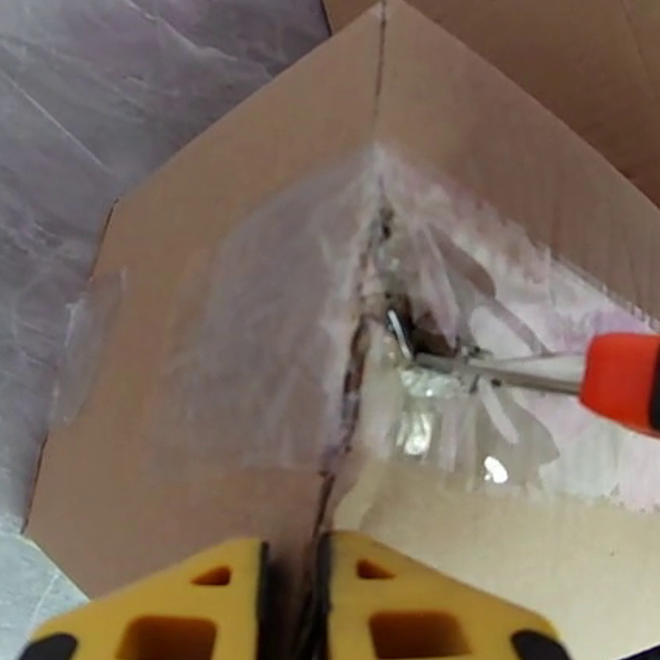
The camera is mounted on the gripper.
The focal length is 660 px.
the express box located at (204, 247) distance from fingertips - 77mm
